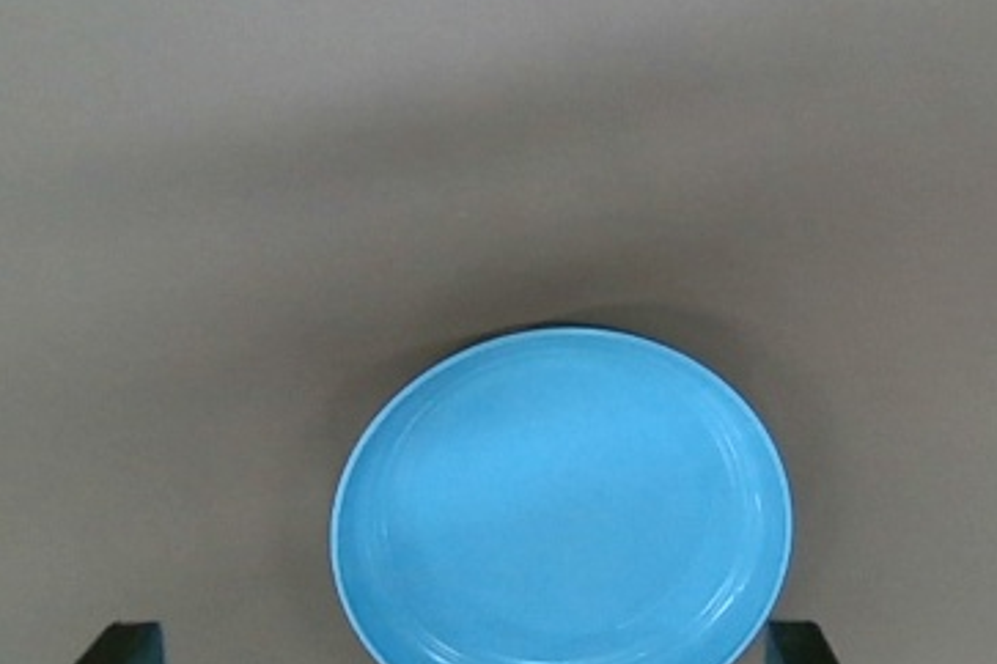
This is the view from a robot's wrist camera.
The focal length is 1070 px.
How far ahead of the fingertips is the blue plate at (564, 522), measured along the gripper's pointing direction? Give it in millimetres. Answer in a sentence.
The approach-axis offset between the TCP and the blue plate at (564, 522) is 305 millimeters.
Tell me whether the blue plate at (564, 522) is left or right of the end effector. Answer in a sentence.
The side of the gripper that the blue plate at (564, 522) is on is the right.
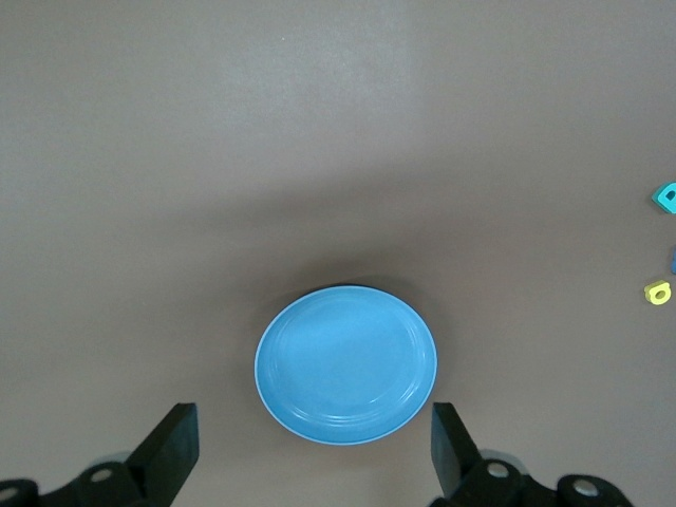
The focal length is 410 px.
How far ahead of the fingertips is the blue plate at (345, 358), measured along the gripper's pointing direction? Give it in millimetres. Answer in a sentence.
The approach-axis offset between the TCP and the blue plate at (345, 358) is 291 millimeters.
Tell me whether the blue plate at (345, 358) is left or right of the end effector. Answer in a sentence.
The side of the gripper that the blue plate at (345, 358) is on is the right.
